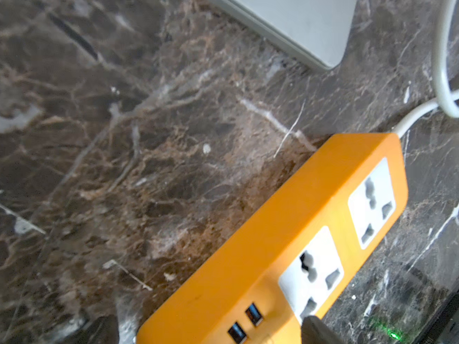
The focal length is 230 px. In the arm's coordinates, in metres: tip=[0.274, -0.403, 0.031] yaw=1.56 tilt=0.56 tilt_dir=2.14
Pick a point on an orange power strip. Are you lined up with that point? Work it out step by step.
Orange power strip: at (219, 339)
Going straight down, the gripper lands at: (206, 328)
Gap right in the picture ~ 0.000 m
Gap up in the picture ~ 0.002 m
Picture right, in the arm's axes = (cos(yaw), sin(yaw)) = (cos(1.56), sin(1.56)) = (0.011, 1.000)
Picture up, in the arm's axes = (-sin(yaw), cos(yaw)) = (-1.000, 0.011)
Move = gap right * picture right + gap up * picture up = 0.000 * (0.011, 1.000) + 0.002 * (-1.000, 0.011) = (-0.002, 0.000) m
Goal = tip + move = (0.274, -0.403) + (-0.002, 0.000) = (0.272, -0.403) m
Length of the move = sqrt((-0.002)**2 + 0.000**2) = 0.002 m
Lined up (within 0.02 m)? 0.002 < 0.02, so yes
